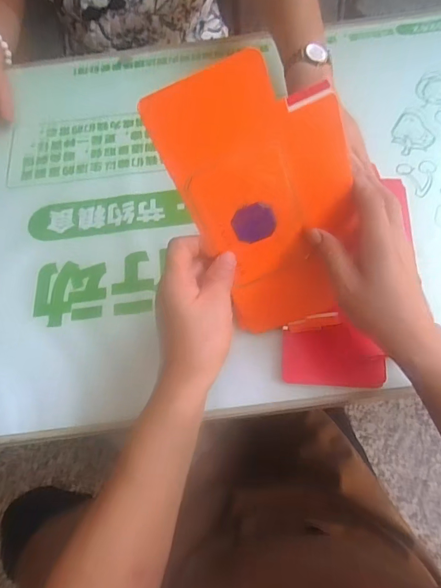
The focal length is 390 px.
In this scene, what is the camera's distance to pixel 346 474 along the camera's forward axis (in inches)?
20.71

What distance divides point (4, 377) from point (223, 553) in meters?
0.296

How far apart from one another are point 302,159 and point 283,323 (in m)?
0.184

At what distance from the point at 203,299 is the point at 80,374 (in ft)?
0.638

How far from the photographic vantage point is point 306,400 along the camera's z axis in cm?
41.6

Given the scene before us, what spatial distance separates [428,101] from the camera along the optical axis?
1.792ft

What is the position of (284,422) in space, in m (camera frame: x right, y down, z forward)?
(0.096, 0.191, 0.583)

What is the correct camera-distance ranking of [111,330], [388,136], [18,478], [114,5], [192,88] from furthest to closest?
[18,478]
[114,5]
[388,136]
[111,330]
[192,88]

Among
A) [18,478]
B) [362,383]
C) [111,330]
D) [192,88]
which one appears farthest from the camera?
[18,478]

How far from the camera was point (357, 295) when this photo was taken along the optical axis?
33.3 centimetres

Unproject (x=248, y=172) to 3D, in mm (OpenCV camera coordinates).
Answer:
(23, -99, 318)

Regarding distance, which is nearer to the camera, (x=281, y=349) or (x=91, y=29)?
(x=281, y=349)

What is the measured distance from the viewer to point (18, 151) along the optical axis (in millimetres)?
566

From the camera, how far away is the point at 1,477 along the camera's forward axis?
107.8cm

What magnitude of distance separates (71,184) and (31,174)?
6.1 centimetres

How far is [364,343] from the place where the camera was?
412mm

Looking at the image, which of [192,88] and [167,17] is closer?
[192,88]

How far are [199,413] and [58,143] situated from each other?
450 mm

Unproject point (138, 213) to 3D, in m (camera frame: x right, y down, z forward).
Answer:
(-0.107, -0.105, 0.516)

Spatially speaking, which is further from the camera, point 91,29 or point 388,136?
point 91,29

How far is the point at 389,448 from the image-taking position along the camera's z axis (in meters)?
1.028

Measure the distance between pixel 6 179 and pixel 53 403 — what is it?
324mm

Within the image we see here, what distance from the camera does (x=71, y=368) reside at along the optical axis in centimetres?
44.1
